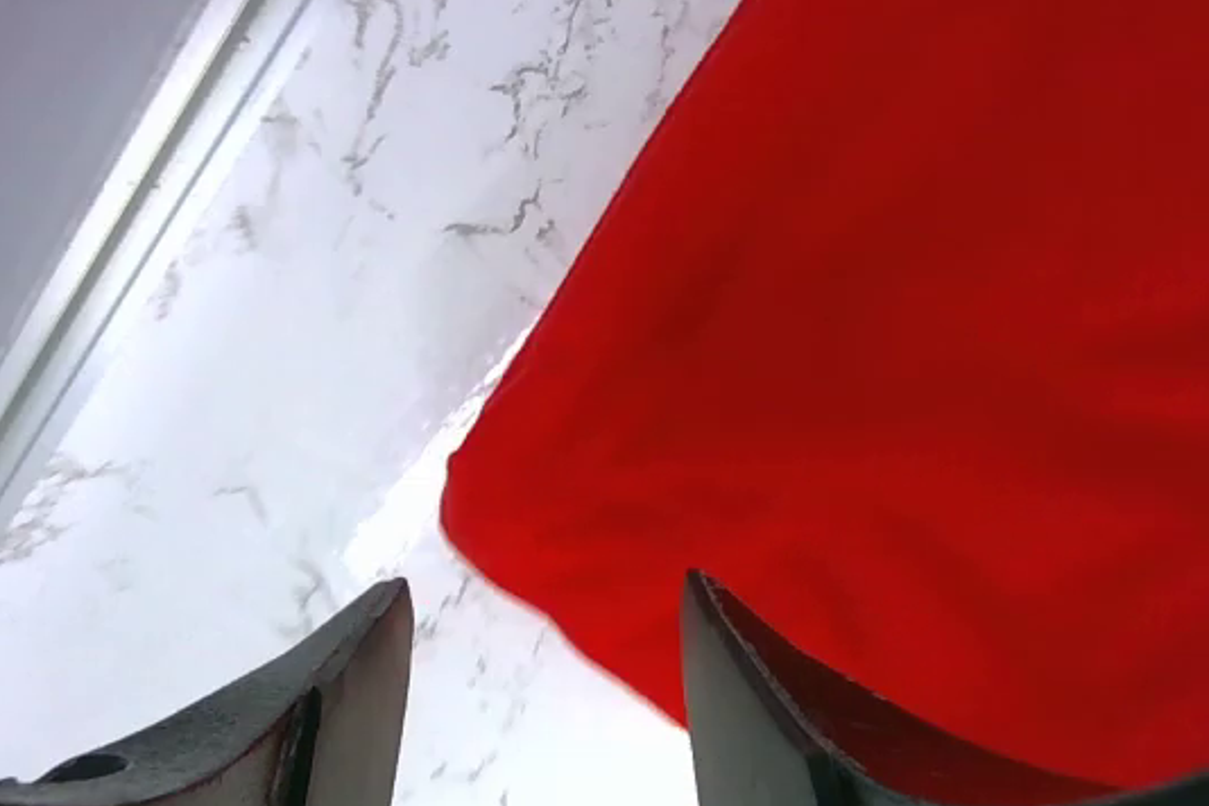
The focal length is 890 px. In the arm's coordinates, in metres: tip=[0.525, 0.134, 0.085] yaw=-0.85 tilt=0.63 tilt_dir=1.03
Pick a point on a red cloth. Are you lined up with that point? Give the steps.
Red cloth: at (893, 356)
Where the gripper would land, going straight down: (600, 499)
Error right in the image ≈ 0.061 m
Error up in the image ≈ 0.035 m
Image right, in the arm's axes = (cos(yaw), sin(yaw)) = (cos(-0.85), sin(-0.85)) = (0.660, -0.751)
Image up, in the arm's axes = (-sin(yaw), cos(yaw)) = (0.751, 0.660)
Move = error right · image right + error up · image up = 0.061 · (0.660, -0.751) + 0.035 · (0.751, 0.660) = (0.067, -0.023) m
New position = tip + move = (0.525, 0.134) + (0.067, -0.023) = (0.592, 0.111) m
Length of the move = √(0.067² + (-0.023)²) = 0.071 m
Lined up (within 0.02 m)? 0.071 ≥ 0.02, so no
